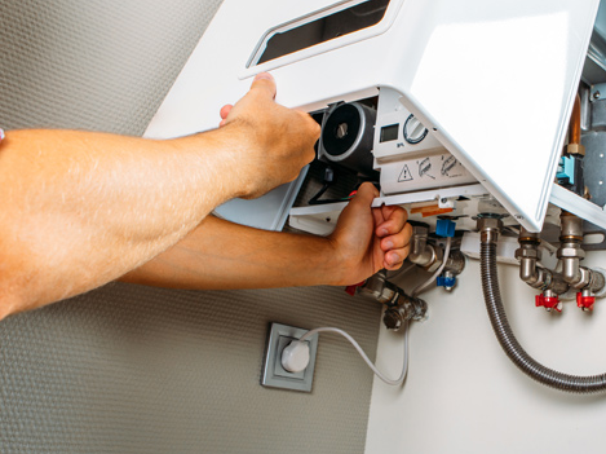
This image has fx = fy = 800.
The picture puts the white electrical cable seen at 353,343 at a depth of 1063mm.
The wall outlet appears at a camera distance of 1058mm.
Depth comparison of pixel 195,373 and pixel 281,93: the farther is pixel 195,373.
The camera is separated from pixel 605,331 by 939mm.
The range from the camera to pixel 411,139 is 822mm.
Measured in 3D, the distance from pixel 411,139 to the wall outlet seen at 274,360 is 408mm.
